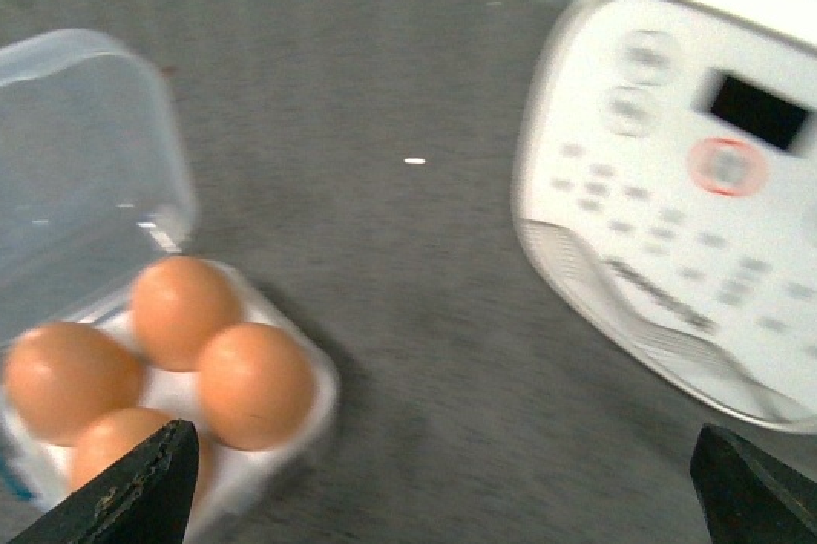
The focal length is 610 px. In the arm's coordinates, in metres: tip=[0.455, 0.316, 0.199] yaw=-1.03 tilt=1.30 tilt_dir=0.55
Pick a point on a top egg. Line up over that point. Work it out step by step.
Top egg: pixel (186, 301)
Going straight down, the gripper lands: below the image
Error right in the image ≈ -0.085 m
Error up in the image ≈ 0.106 m
Image right, in the arm's axes = (cos(yaw), sin(yaw)) = (cos(-1.03), sin(-1.03)) = (0.515, -0.857)
Image up, in the arm's axes = (-sin(yaw), cos(yaw)) = (0.857, 0.515)
Move = error right × image right + error up × image up = -0.085 × (0.515, -0.857) + 0.106 × (0.857, 0.515) = (0.047, 0.127) m
New position = tip + move = (0.455, 0.316) + (0.047, 0.127) = (0.502, 0.443) m
Distance to move = √(0.047² + 0.127²) = 0.135 m
Lined up before the move (within 0.02 m)? 0.135 ≥ 0.02, so no
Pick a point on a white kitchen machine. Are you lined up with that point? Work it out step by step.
White kitchen machine: pixel (696, 173)
Going straight down, the gripper lands: below the image
Error right in the image ≈ 0.089 m
Error up in the image ≈ 0.111 m
Image right, in the arm's axes = (cos(yaw), sin(yaw)) = (cos(-1.03), sin(-1.03)) = (0.515, -0.857)
Image up, in the arm's axes = (-sin(yaw), cos(yaw)) = (0.857, 0.515)
Move = error right × image right + error up × image up = 0.089 × (0.515, -0.857) + 0.111 × (0.857, 0.515) = (0.141, -0.019) m
New position = tip + move = (0.455, 0.316) + (0.141, -0.019) = (0.596, 0.297) m
Distance to move = √(0.141² + (-0.019)²) = 0.142 m
Lined up (within 0.02 m)? 0.142 ≥ 0.02, so no
